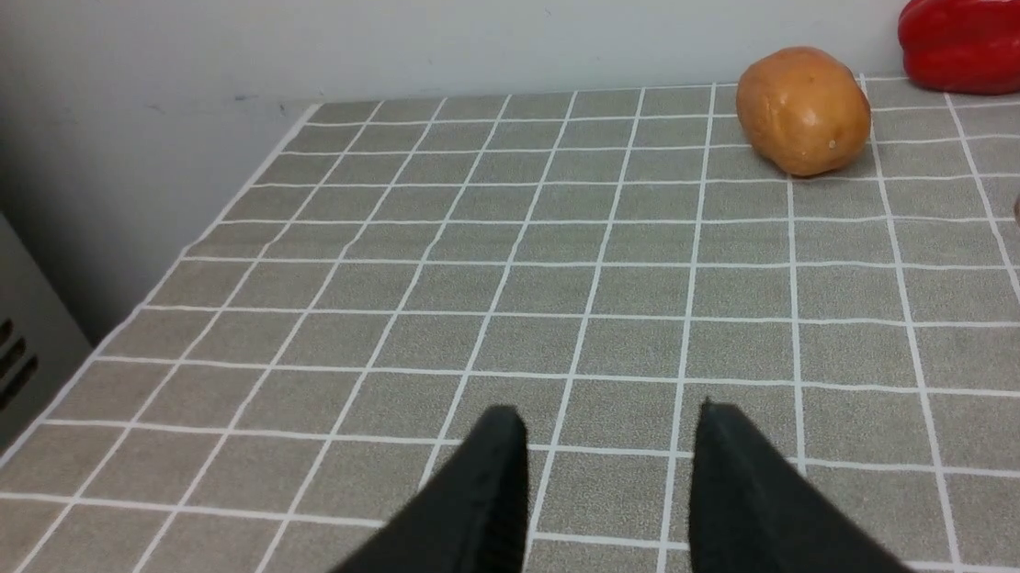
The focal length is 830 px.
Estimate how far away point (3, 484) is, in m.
0.342
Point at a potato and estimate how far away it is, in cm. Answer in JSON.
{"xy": [802, 107], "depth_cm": 42.9}
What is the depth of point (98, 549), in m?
0.309
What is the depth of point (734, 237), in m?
0.422
